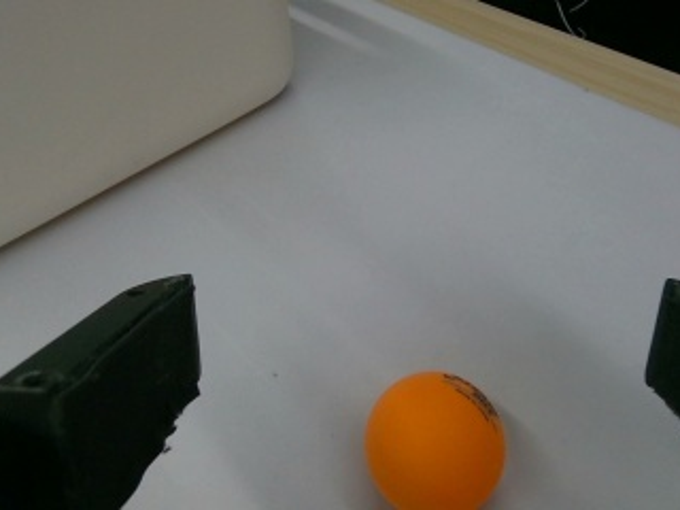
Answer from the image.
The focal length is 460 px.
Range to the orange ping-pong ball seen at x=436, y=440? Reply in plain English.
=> The depth is 4.6 inches.
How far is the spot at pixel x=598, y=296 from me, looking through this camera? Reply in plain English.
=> It's about 7.0 inches away.
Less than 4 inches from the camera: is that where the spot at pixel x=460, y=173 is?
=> no
